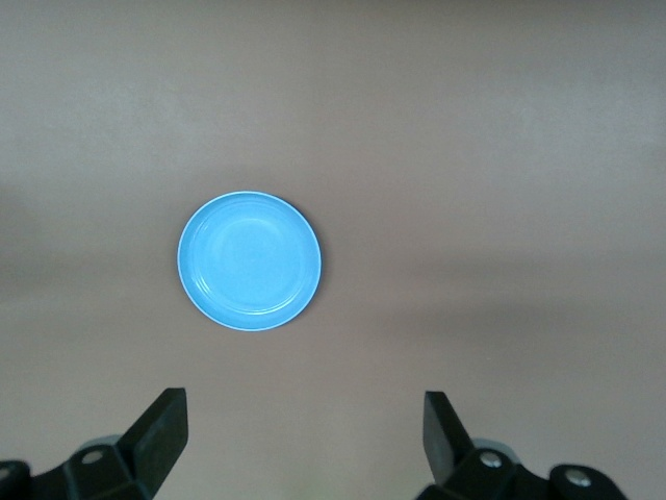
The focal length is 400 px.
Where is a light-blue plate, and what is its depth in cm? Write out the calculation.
Pixel: (248, 247)
Edges: (177, 261), (321, 261)
Size in the image = 321 - 177 = 144 px
Physical size ≈ 20.0 cm
Depth = focal length * physical size / size in the image = 400 * 20.0 / 144 = 55.6 cm
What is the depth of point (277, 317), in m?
0.578
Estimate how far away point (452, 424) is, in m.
0.122
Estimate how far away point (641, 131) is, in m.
0.552
